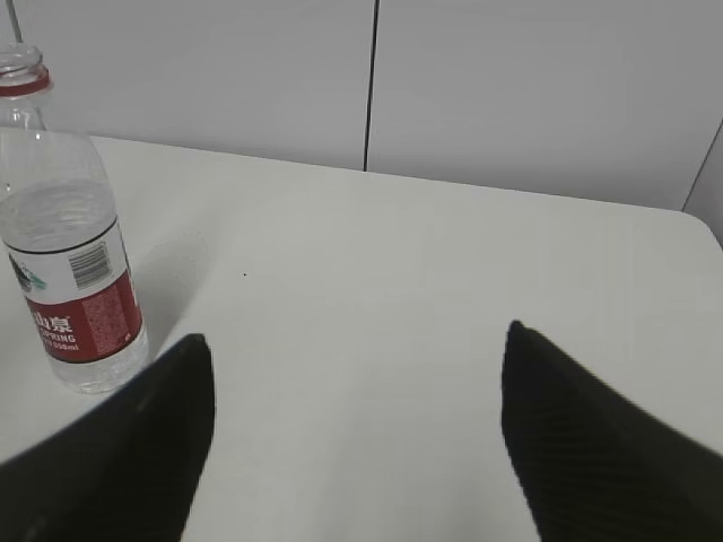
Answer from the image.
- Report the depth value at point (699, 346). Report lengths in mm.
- approx. 449mm
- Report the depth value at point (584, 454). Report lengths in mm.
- approx. 83mm
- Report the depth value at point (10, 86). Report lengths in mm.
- approx. 263mm
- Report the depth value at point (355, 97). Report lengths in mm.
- approx. 619mm
